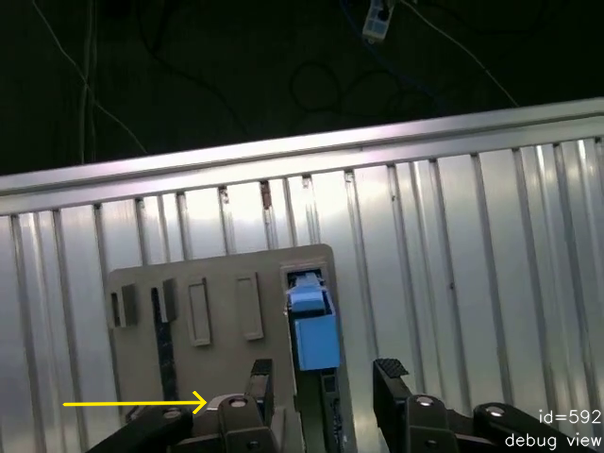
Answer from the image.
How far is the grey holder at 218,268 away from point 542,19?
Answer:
approximately 1386 mm
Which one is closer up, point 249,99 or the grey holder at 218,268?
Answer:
the grey holder at 218,268
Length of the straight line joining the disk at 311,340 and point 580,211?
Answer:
approximately 310 mm
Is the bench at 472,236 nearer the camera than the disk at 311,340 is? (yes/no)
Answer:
no
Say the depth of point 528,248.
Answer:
approximately 346 mm
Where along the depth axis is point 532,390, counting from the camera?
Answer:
approximately 341 mm
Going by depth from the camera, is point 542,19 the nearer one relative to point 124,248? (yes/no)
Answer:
no
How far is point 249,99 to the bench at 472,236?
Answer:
approximately 988 mm
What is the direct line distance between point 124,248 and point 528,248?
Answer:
approximately 377 mm
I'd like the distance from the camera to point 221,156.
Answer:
approximately 349 mm
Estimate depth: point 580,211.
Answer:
approximately 346 mm
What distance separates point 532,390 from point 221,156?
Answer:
approximately 360 mm
